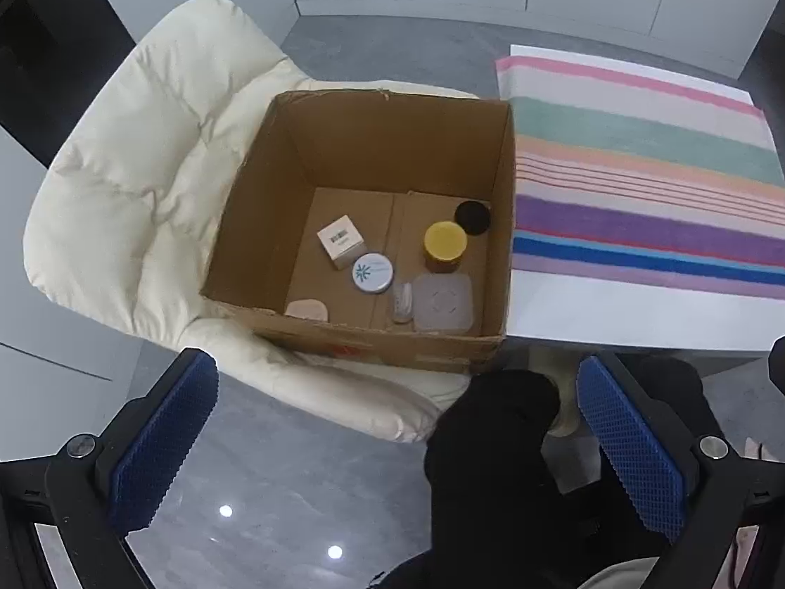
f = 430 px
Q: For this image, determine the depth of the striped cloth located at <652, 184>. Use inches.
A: 23.6 inches
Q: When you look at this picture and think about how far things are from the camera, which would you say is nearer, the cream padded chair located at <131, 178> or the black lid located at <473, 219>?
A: the cream padded chair
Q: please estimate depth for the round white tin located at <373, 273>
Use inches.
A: 23.8 inches
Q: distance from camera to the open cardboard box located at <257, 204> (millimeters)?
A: 516 millimeters
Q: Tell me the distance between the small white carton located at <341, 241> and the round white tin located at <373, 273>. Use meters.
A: 0.063 meters
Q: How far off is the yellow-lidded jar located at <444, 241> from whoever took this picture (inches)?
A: 22.3 inches
